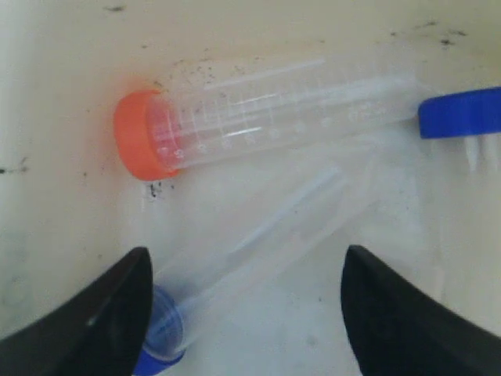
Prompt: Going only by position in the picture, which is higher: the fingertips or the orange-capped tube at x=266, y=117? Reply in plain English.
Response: In the picture, the orange-capped tube at x=266, y=117 appears higher than the fingertips.

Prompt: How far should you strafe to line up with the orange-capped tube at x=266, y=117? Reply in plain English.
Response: 8 millimeters to the right to line up with the orange-capped tube at x=266, y=117.

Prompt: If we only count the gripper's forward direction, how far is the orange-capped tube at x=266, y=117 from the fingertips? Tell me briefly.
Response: The orange-capped tube at x=266, y=117: 46 millimeters.

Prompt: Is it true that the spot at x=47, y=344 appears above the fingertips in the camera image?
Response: Nope.

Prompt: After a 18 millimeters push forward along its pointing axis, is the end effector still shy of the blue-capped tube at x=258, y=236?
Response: yep

